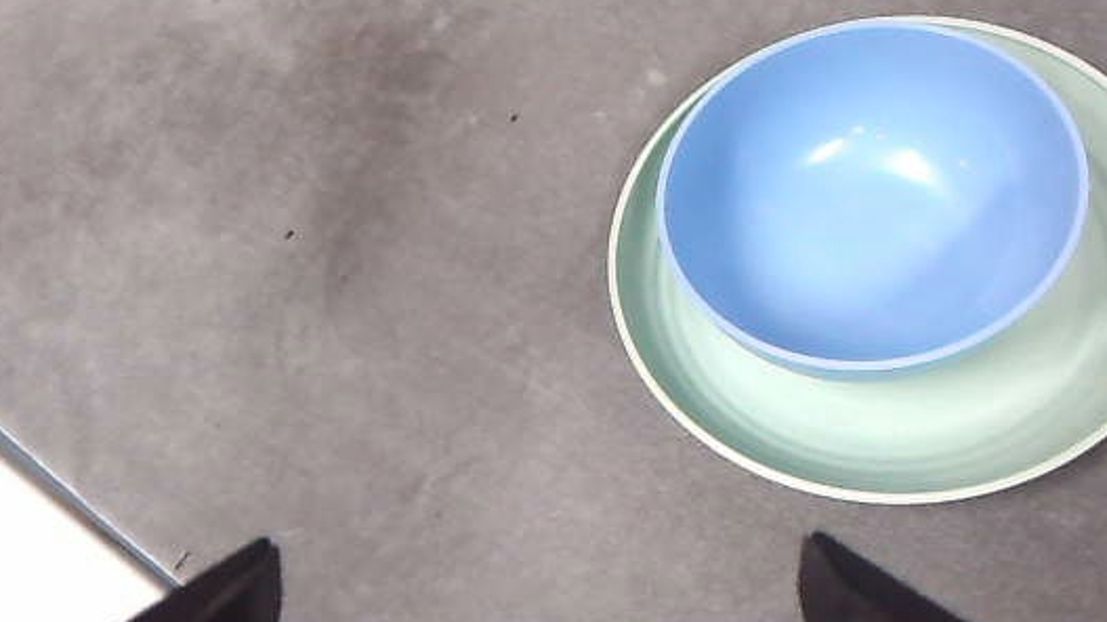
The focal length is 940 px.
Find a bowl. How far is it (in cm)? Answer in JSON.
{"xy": [874, 185], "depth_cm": 37.8}
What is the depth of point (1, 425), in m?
0.46
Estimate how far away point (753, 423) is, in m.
0.35
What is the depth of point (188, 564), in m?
0.40
